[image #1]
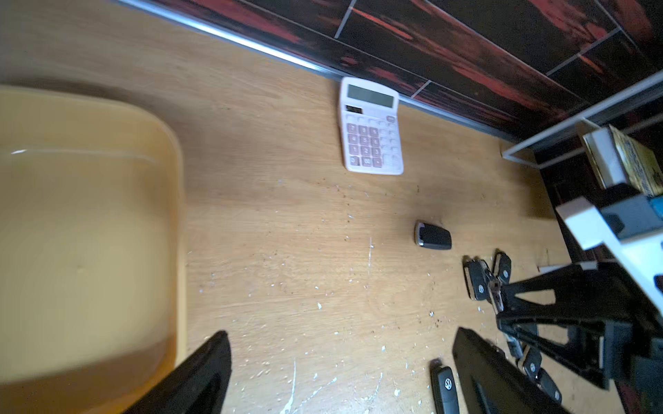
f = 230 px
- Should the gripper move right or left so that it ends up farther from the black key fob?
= left
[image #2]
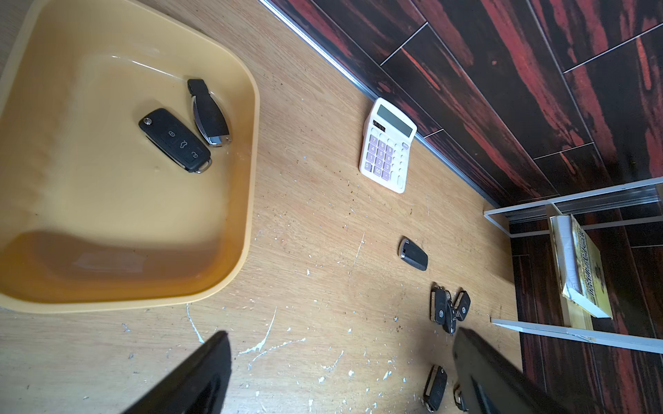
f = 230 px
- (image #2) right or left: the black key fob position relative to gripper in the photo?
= left
